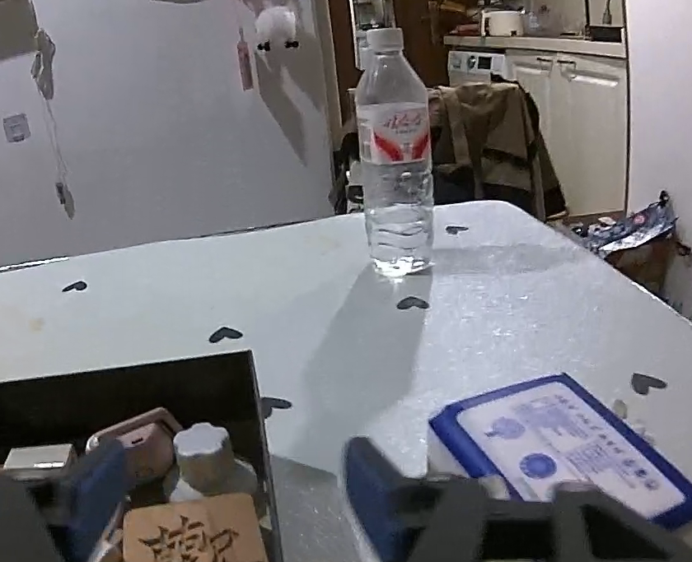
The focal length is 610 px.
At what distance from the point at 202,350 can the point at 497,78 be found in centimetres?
248.2

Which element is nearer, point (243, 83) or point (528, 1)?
point (243, 83)

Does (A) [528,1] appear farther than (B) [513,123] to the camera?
Yes

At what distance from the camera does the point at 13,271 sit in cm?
65.6

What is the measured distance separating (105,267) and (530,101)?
979 mm

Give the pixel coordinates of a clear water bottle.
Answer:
(395, 155)

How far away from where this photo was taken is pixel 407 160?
1.738 feet

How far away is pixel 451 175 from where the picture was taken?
124.1cm

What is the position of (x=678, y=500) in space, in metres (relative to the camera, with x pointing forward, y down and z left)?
(0.210, 0.085, -0.137)

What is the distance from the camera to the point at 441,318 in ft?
1.586

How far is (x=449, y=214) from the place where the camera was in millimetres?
717

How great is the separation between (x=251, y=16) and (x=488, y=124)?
525 mm

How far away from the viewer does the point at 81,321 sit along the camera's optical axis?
52.1 centimetres

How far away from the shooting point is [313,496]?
1.007ft

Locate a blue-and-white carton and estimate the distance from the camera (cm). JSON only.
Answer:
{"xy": [568, 452], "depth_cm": 24.4}

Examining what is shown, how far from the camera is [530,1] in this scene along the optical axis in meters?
2.948

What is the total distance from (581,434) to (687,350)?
219 mm

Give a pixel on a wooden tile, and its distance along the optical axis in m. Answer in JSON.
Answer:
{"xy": [198, 561], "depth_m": 0.238}

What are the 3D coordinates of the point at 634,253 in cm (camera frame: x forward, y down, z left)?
(161.9, -8.2, -83.1)

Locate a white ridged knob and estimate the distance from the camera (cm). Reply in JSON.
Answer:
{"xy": [203, 452], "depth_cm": 28.6}

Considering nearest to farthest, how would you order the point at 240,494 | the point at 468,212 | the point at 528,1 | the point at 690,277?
the point at 240,494 → the point at 468,212 → the point at 690,277 → the point at 528,1
